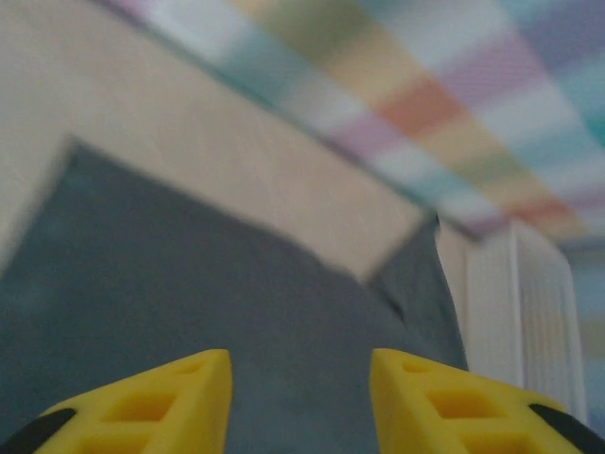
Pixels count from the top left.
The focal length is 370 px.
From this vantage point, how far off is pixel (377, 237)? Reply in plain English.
In this image, the depth of pixel (377, 237) is roughly 55.2 centimeters.

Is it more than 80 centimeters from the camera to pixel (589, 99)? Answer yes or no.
No.

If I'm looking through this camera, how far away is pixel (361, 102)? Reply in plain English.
The distance from the camera to pixel (361, 102) comes out to 45.5 centimeters.

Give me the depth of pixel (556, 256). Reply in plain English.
Looking through the camera, pixel (556, 256) is about 72.9 centimeters away.

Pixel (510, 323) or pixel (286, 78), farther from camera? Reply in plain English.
Comparing pixel (510, 323) with pixel (286, 78), the object at greater depth is pixel (510, 323).

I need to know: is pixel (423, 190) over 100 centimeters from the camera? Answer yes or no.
No.

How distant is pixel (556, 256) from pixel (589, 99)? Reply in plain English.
The estimated distance from pixel (556, 256) to pixel (589, 99) is 43.0 centimeters.

